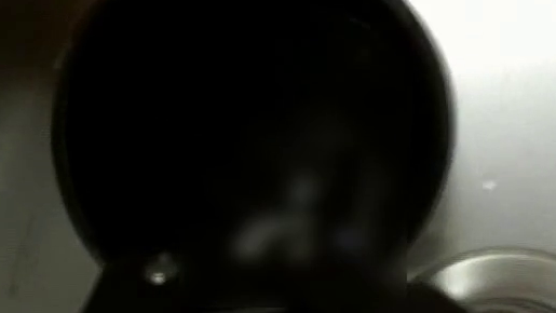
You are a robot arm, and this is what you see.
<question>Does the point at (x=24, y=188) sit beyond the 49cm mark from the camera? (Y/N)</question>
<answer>N</answer>
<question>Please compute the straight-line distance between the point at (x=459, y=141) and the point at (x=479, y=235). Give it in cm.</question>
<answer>3.3</answer>
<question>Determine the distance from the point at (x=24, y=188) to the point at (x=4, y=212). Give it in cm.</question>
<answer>0.9</answer>
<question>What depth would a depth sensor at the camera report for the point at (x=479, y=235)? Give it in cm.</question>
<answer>26.9</answer>
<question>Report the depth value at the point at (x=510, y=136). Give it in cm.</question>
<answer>26.6</answer>
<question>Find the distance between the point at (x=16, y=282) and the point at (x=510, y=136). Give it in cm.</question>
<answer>17.2</answer>
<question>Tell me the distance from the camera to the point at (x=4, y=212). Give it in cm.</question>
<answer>28.1</answer>
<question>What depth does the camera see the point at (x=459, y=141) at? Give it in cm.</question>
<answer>26.9</answer>
